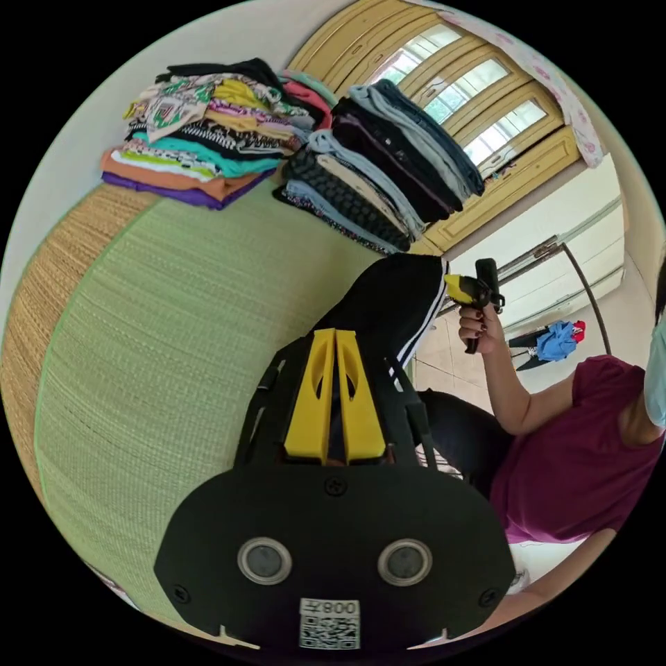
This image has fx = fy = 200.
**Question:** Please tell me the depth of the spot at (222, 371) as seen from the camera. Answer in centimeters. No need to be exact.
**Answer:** 30 centimeters

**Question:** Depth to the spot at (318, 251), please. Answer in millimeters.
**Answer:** 520 millimeters

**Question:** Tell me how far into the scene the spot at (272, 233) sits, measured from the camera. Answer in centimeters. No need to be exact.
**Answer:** 46 centimeters

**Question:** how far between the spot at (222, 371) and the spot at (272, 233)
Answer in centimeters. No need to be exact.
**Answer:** 37 centimeters

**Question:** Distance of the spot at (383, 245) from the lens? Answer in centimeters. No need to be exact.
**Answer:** 62 centimeters

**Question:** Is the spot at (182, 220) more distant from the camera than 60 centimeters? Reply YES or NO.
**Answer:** NO

